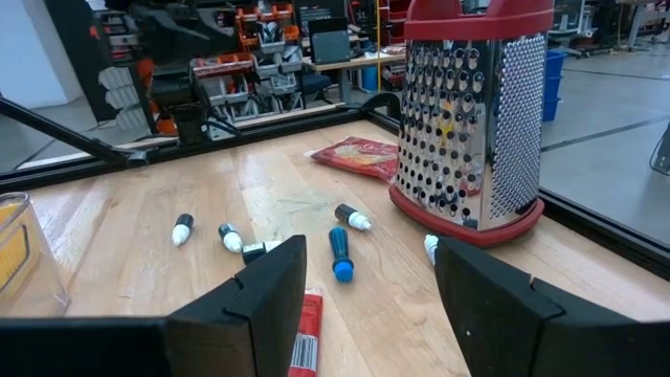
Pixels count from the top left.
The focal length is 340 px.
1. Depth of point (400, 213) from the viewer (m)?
about 0.403 metres
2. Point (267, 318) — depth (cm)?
about 6.7 centimetres
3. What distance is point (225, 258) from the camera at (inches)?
about 14.0 inches
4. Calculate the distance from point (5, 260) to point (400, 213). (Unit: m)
about 0.354 metres
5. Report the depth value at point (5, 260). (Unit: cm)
about 24.1 centimetres
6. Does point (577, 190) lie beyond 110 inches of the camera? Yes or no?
no
